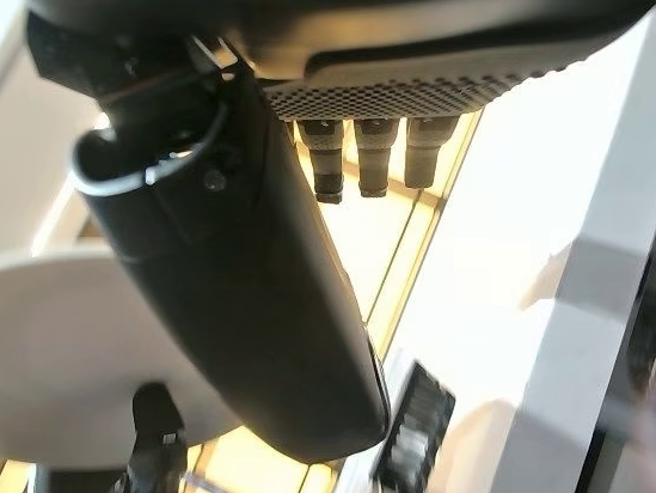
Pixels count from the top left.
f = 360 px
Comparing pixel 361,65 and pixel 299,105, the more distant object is pixel 299,105.
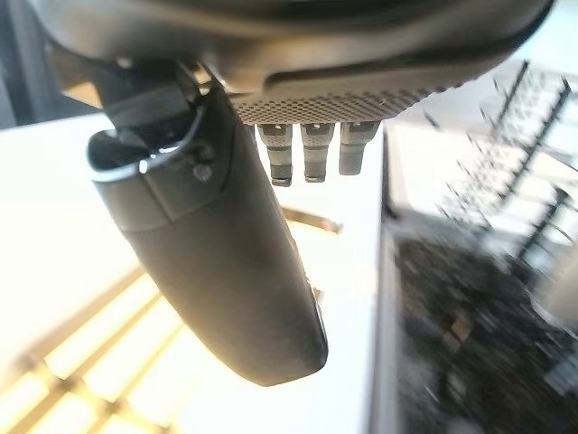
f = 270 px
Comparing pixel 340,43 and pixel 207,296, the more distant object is pixel 207,296.
